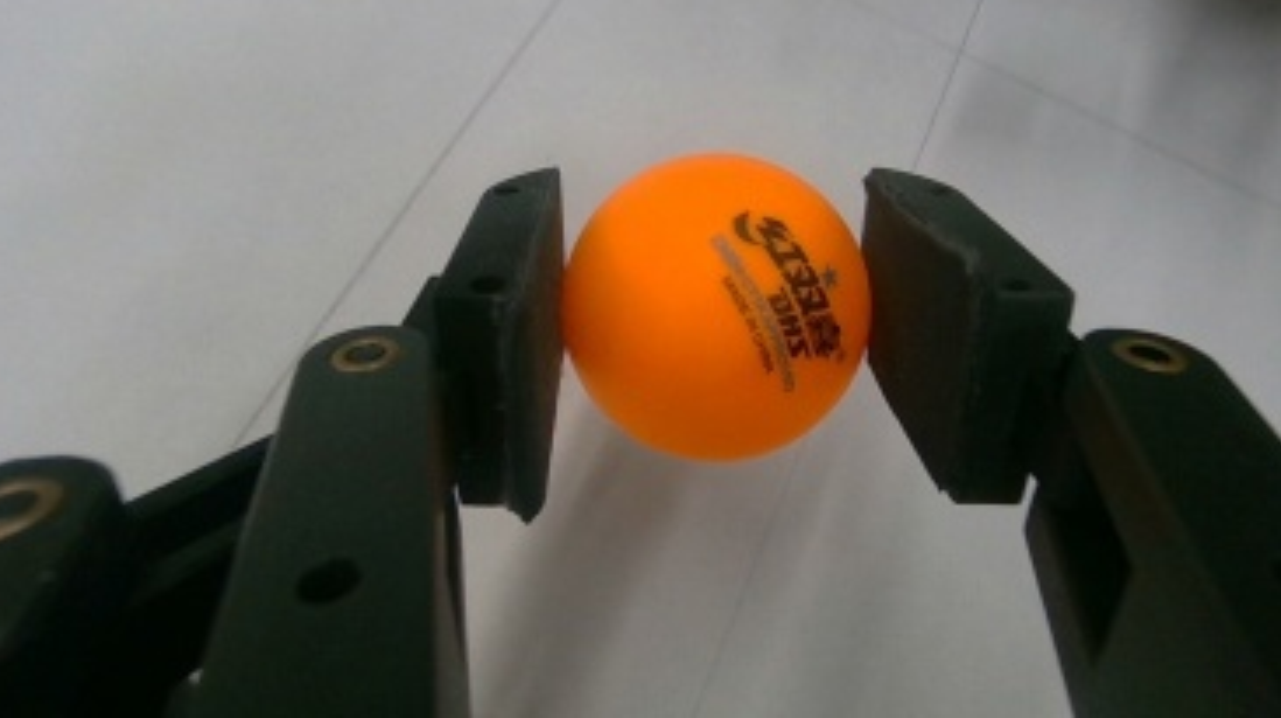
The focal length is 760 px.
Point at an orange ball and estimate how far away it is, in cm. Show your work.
Pixel: (712, 281)
Opposite edges: (715, 155), (715, 457)
Size in the image = 457 - 155 = 302 px
Actual size ≈ 4.2 cm
Depth = focal length * actual size / size in the image = 760 * 4.2 / 302 = 10.6 cm
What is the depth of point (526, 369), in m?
0.084
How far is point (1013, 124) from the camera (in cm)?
18.4
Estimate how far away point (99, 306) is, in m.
0.138
